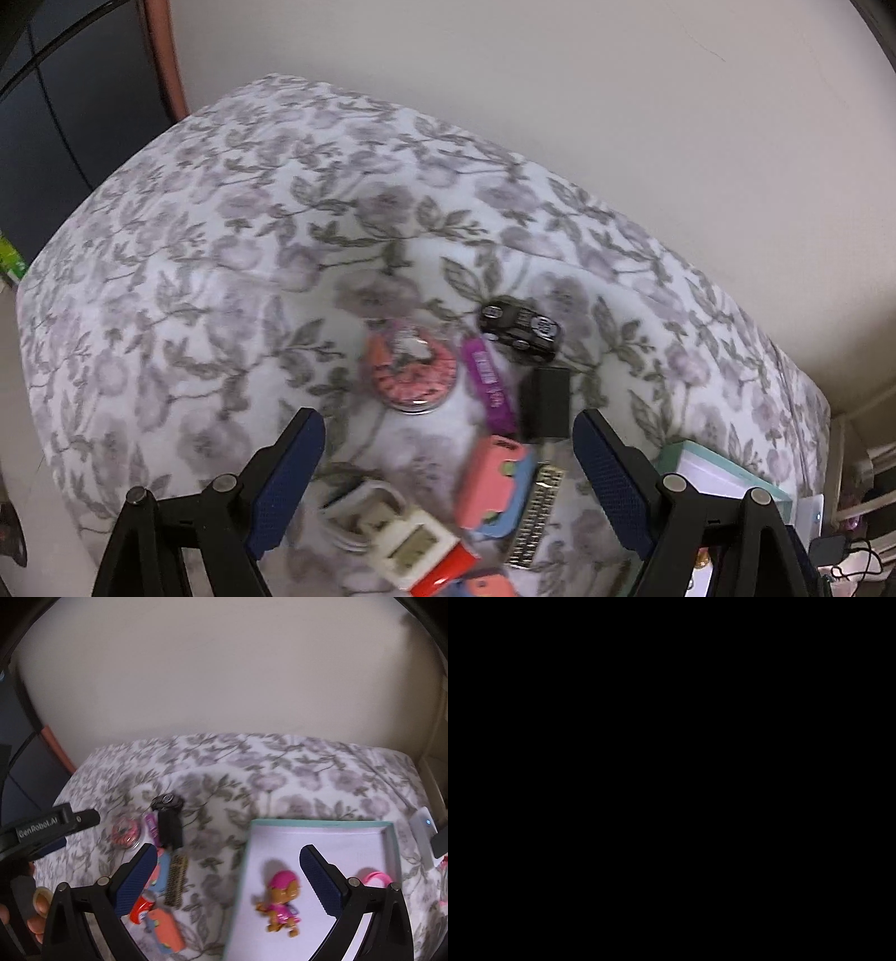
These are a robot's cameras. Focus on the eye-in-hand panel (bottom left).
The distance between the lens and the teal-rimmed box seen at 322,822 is 0.210m.
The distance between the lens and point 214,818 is 0.286m.
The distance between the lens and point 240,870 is 0.224m.
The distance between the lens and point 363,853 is 0.184m.
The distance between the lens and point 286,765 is 0.323m.
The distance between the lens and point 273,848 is 0.230m.
